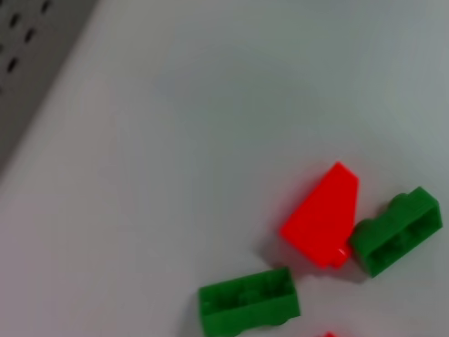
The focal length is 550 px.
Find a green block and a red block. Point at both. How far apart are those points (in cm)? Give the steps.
Green block: at (381, 240), depth ≈ 17.9 cm
Red block: at (321, 227), depth ≈ 18.1 cm
Offset across the image ≈ 2.0 cm
Depth offset = 18.1 - 17.9 = 0.2 cm
Total distance = √(offset across the image² + depth offset²) = √(2.0² + 0.2²) = 2.0 cm
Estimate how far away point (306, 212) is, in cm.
18.1
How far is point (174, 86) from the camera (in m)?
0.202
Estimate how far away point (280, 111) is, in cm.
20.2
